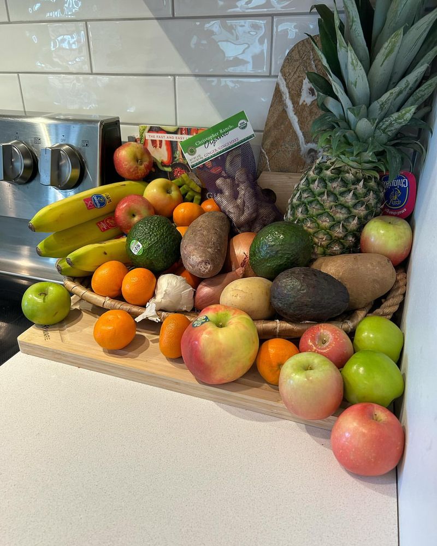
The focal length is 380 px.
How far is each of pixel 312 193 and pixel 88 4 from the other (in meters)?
0.79

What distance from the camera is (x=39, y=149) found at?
39.4 inches

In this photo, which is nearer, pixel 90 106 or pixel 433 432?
pixel 433 432

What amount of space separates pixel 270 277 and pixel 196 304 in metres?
0.16

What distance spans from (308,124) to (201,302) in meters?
0.51

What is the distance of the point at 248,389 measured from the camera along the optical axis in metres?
0.63

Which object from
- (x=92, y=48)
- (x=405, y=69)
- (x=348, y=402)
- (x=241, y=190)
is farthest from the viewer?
(x=92, y=48)

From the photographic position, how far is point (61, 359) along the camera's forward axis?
0.72 meters

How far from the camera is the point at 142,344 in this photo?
733 mm

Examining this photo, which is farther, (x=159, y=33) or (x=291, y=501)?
(x=159, y=33)

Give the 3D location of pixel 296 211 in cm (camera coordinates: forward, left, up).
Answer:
(82, -17, 13)

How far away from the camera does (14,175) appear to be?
39.1 inches

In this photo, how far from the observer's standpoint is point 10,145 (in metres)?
0.97

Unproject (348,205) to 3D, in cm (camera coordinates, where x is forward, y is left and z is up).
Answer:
(77, -26, 14)

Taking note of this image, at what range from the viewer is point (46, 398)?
0.63 metres

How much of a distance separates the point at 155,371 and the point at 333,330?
0.31 metres

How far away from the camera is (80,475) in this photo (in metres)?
0.50

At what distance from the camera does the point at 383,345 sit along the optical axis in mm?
617

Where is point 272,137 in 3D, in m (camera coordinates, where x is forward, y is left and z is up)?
(0.96, -0.14, 0.34)

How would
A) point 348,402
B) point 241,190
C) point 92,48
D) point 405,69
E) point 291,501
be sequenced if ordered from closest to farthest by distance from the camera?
point 291,501 < point 348,402 < point 405,69 < point 241,190 < point 92,48

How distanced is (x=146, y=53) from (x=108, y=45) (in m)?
0.12

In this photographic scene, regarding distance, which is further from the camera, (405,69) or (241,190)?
(241,190)

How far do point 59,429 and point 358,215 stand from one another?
66 cm
